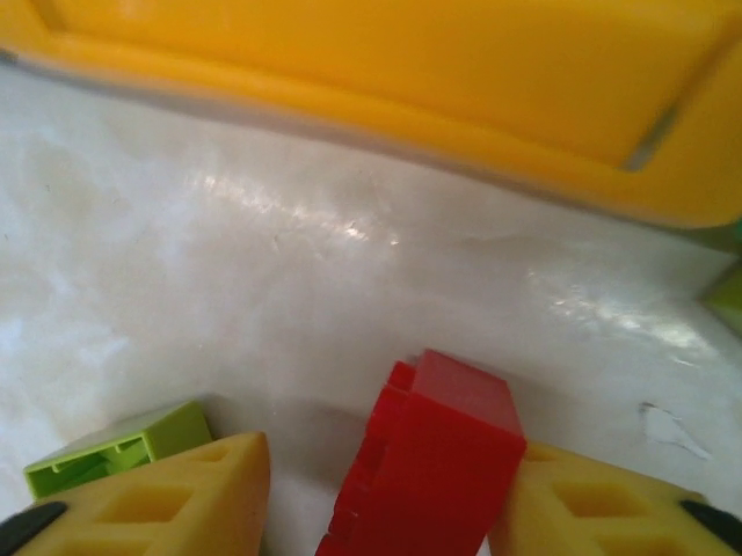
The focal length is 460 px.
Input: How far apart are the fingertips and the orange-yellow container at pixel (406, 70), in cm?
Output: roughly 7.2 centimetres
Input: distance left right from fingers to the red lego at pixel (431, 463), in cm?
Output: right 0.9 centimetres
